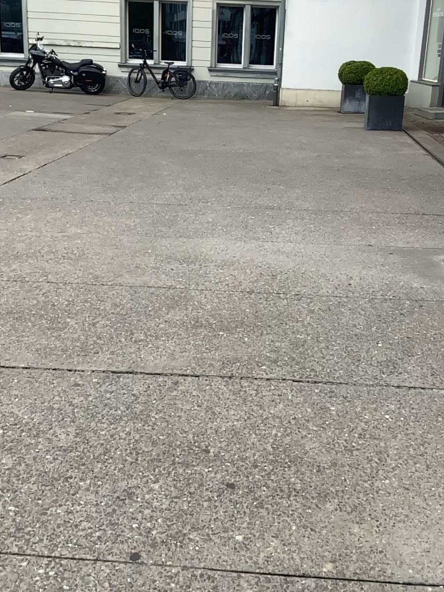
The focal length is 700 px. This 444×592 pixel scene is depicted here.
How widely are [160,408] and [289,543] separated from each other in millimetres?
891

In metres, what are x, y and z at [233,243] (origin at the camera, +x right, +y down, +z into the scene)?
(0.08, -0.37, 4.90)

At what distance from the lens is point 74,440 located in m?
2.58

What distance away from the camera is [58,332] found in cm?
349

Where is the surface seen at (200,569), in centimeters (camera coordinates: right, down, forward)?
(-6, 75, 200)

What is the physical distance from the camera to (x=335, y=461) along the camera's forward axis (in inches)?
97.7

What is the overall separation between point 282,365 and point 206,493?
1.00 m

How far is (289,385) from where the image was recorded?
3.02 metres

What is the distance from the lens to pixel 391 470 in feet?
7.96

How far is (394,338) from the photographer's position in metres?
3.49

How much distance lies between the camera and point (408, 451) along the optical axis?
8.33 ft

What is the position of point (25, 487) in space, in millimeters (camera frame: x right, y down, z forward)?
(-628, 609, 2335)

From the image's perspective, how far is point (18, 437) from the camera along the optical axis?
2.59m

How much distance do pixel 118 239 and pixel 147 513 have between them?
2912mm

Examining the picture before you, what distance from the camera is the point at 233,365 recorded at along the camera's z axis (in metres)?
3.20

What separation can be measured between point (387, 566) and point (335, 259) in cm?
281
